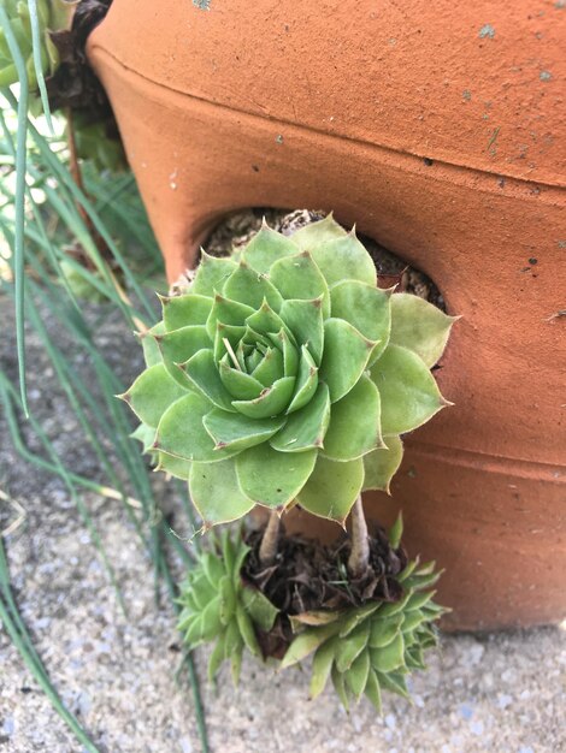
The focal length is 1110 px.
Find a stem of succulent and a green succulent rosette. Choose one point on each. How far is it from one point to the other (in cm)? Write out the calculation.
Stem of succulent: pixel (359, 541), depth ≈ 32.6 cm
Green succulent rosette: pixel (287, 375), depth ≈ 28.6 cm
Offset across the image ≈ 5.3 cm
Depth offset = 32.6 − 28.6 = 4.0 cm
Straight-line distance = √(offset across the image² + depth offset²) = √(5.3² + 4.0²) = 6.6 cm
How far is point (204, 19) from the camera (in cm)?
30.7
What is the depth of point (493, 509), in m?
0.35
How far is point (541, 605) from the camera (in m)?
0.39
